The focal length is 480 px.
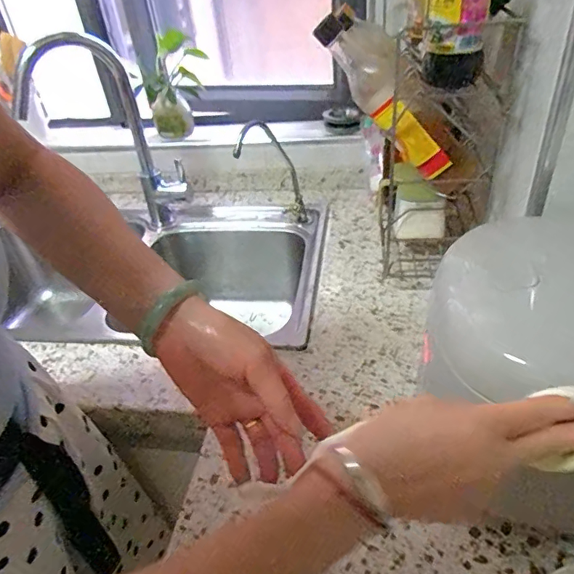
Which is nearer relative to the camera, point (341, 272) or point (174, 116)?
point (341, 272)

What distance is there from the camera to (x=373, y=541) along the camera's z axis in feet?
1.43

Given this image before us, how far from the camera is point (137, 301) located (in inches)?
14.05

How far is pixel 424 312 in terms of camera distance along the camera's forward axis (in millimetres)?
662

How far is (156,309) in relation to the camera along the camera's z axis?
1.159 ft

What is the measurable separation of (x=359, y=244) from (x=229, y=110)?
1.524ft

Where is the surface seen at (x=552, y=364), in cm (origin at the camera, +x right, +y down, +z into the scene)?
(19.9, 5.8, 35.9)

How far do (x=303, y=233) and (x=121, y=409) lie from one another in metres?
0.45

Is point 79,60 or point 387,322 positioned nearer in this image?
point 387,322

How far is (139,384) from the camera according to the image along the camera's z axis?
60.9 cm

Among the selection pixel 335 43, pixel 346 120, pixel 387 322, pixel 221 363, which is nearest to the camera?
pixel 221 363

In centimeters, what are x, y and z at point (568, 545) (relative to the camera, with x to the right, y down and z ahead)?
(24.5, 22.5, 41.7)

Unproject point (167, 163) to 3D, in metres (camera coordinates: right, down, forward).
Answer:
(-0.253, -0.260, 1.011)

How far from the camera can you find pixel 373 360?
0.61m

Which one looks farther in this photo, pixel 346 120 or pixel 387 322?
pixel 346 120

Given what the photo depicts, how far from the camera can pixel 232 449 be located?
1.178 feet

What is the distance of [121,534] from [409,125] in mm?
607

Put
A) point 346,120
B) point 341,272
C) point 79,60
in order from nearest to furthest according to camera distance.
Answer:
point 341,272 < point 346,120 < point 79,60

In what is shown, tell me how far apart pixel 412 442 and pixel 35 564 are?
0.35 m

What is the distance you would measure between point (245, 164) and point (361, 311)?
1.539 feet

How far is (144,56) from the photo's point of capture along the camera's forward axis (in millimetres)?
1039

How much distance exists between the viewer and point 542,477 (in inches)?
13.82

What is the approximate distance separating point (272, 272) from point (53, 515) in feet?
1.81
